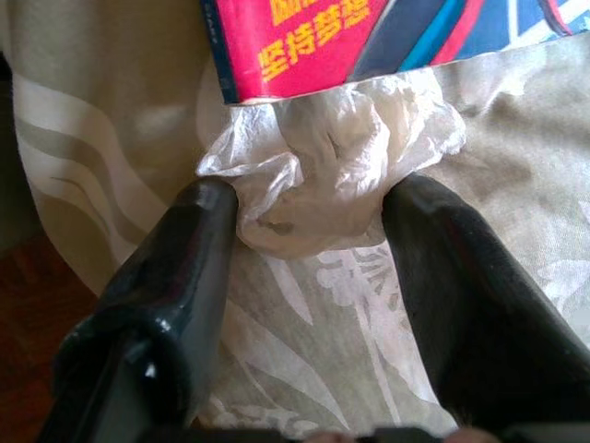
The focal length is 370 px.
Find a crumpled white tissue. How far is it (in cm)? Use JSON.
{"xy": [332, 158], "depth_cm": 9.4}
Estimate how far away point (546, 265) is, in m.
0.12
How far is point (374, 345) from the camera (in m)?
0.14
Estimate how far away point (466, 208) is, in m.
0.07
